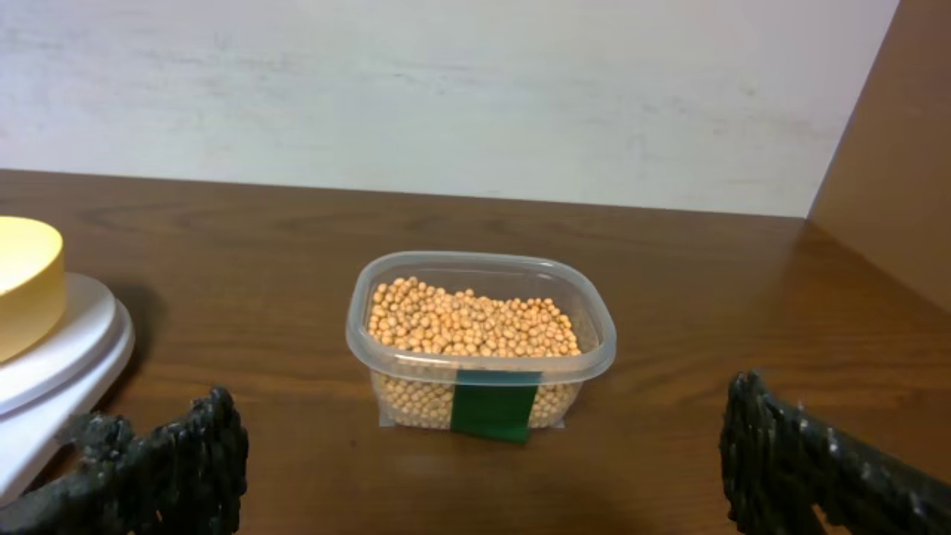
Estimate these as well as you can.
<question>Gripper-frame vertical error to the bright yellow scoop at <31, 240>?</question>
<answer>1.5 inches down</answer>
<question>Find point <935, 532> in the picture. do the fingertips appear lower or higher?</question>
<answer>higher</answer>
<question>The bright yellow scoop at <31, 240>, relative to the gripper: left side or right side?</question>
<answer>left</answer>
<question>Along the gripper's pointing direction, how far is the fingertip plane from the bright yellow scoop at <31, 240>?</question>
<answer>about 7.9 inches</answer>
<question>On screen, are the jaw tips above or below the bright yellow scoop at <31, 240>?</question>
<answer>below</answer>
